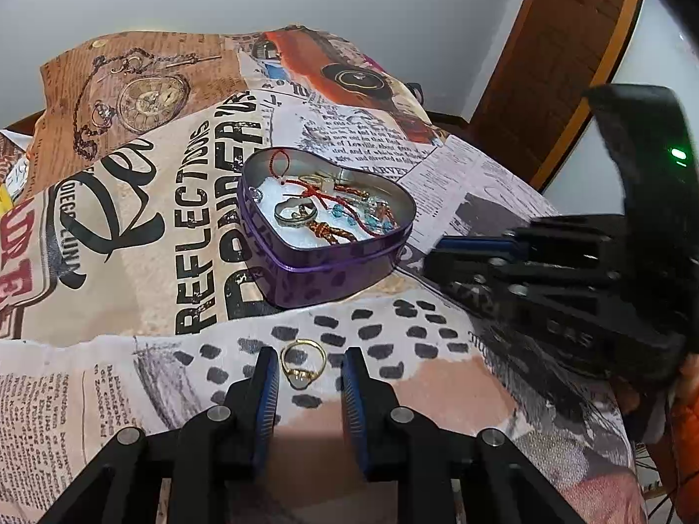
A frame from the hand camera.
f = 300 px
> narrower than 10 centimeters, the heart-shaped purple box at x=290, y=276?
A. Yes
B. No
A
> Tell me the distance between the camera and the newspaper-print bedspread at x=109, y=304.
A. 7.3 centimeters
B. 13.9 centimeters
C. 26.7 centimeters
B
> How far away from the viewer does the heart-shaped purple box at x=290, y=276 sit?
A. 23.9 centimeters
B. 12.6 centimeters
B
